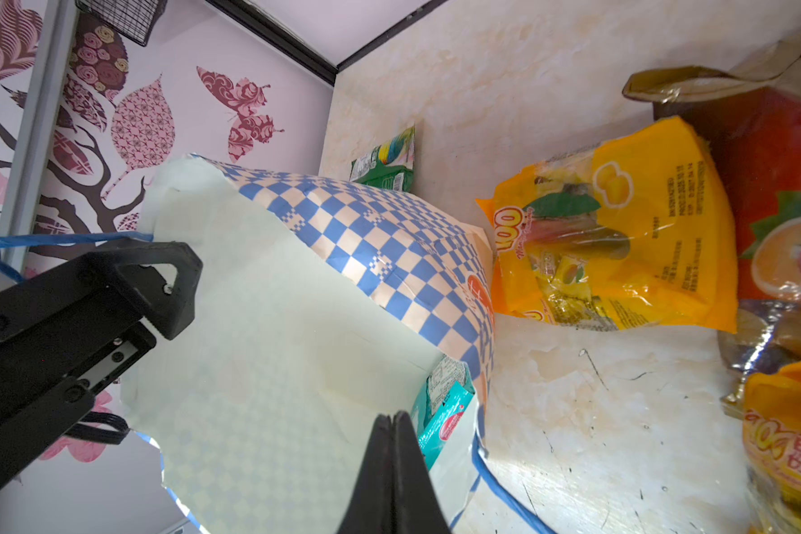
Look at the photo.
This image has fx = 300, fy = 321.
Q1. Turn the picture upside down. Is the large yellow packet at [612, 222] now to the right or left of the green packet at [384, 167]?
A1. Left

Q2. If the camera image were flipped horizontally, on which side of the green packet at [384, 167] would the large yellow packet at [612, 222] appear, left or right?
A2. Left

Q3. Would the green packet at [384, 167] take up more of the picture if it were relocated to the large yellow packet at [612, 222]'s position?
A3. Yes

